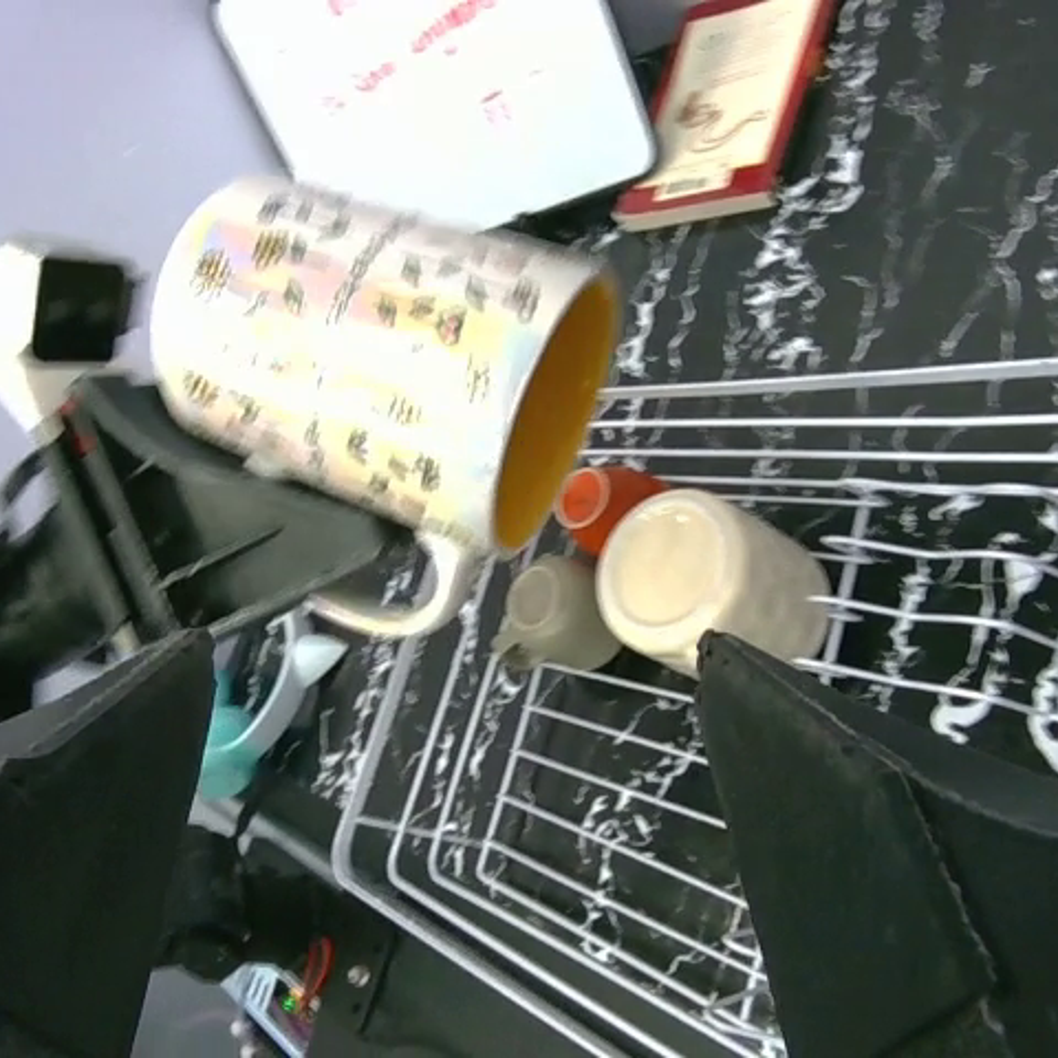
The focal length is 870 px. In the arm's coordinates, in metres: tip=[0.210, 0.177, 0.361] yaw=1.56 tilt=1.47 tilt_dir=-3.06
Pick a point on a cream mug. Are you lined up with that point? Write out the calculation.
Cream mug: at (384, 358)
Where the gripper would land if lowered straight down: (1024, 900)
Offset right in the picture ≈ -0.031 m
Offset up in the picture ≈ 0.095 m
Picture right, in the arm's axes = (cos(yaw), sin(yaw)) = (cos(1.56), sin(1.56)) = (0.011, 1.000)
Picture up, in the arm's axes = (-sin(yaw), cos(yaw)) = (-1.000, 0.011)
Move = offset right · picture right + offset up · picture up = -0.031 · (0.011, 1.000) + 0.095 · (-1.000, 0.011) = (-0.095, -0.030) m
Target = tip + move = (0.210, 0.177) + (-0.095, -0.030) = (0.115, 0.147) m
Distance to move = √((-0.095)² + (-0.030)²) = 0.100 m
Lined up (within 0.02 m)? 0.100 ≥ 0.02, so no
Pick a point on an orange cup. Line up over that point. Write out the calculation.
Orange cup: at (594, 501)
Where the gripper would land if lowered straight down: (1024, 900)
Offset right in the picture ≈ -0.134 m
Offset up in the picture ≈ 0.224 m
Picture right, in the arm's axes = (cos(yaw), sin(yaw)) = (cos(1.56), sin(1.56)) = (0.011, 1.000)
Picture up, in the arm's axes = (-sin(yaw), cos(yaw)) = (-1.000, 0.011)
Move = offset right · picture right + offset up · picture up = -0.134 · (0.011, 1.000) + 0.224 · (-1.000, 0.011) = (-0.225, -0.132) m
Target = tip + move = (0.210, 0.177) + (-0.225, -0.132) = (-0.015, 0.045) m
Distance to move = √((-0.225)² + (-0.132)²) = 0.261 m
Already lined up (within 0.02 m)? 0.261 ≥ 0.02, so no
